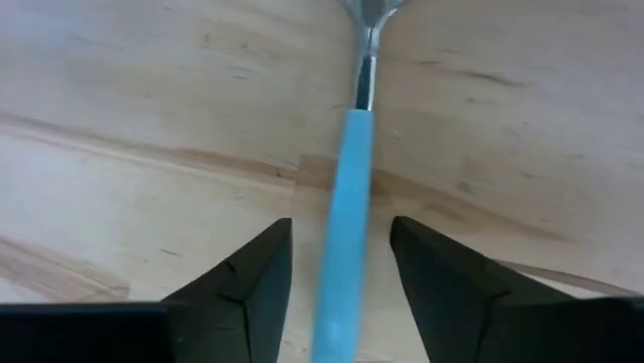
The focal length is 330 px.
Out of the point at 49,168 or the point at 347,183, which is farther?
the point at 49,168

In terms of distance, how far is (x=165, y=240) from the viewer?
11.4 centimetres

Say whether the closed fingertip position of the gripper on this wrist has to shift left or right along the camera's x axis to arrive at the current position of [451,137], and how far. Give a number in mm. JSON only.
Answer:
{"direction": "right", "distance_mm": 25}

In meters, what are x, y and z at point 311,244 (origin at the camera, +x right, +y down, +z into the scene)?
(-0.003, 0.020, 0.104)

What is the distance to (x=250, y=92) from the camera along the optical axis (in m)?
0.10

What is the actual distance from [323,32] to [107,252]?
0.11 m

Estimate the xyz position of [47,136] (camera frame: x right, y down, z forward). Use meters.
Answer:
(-0.094, -0.015, 0.113)

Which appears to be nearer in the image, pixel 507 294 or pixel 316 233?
pixel 507 294

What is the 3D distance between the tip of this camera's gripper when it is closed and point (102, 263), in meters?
0.09

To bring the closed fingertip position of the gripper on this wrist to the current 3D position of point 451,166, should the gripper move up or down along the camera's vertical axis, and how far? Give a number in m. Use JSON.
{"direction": "up", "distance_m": 0.022}

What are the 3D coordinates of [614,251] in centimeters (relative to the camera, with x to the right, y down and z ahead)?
(8.0, 2.0, 8.9)

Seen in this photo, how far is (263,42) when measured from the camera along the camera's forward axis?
9.2cm

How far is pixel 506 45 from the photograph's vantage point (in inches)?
3.23

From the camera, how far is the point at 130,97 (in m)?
0.10

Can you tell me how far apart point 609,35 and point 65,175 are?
167mm

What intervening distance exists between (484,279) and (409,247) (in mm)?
29

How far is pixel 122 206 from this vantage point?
0.373 ft

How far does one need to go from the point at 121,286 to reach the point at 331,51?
113mm

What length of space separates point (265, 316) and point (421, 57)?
0.244ft

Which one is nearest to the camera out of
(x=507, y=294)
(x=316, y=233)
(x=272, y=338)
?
(x=507, y=294)

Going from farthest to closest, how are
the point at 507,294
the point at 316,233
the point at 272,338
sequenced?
the point at 316,233 > the point at 272,338 > the point at 507,294

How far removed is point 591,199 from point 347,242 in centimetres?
6.6

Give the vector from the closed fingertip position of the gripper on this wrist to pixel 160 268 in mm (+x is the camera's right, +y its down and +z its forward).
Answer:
(-68, 13, 8)

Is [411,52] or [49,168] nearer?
[411,52]

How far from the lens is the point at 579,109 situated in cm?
8.2

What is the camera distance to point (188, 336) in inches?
1.56

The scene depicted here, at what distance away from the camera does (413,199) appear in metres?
0.10
